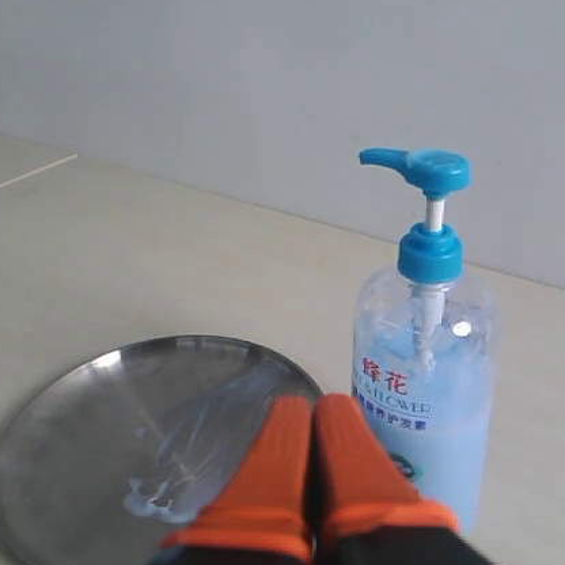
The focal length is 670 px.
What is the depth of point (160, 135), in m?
0.944
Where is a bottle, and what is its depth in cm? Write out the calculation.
Location: (424, 368)
Edge pixels: (353, 338), (491, 342)
Apparent span = sqrt((491 - 353)^2 + (342 - 338)^2) = 138 px
Actual span: about 7.8 cm
Depth = focal length * actual span / apparent span = 670 * 7.8 / 138 = 37.9 cm
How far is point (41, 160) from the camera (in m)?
1.054
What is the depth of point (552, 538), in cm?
45.0
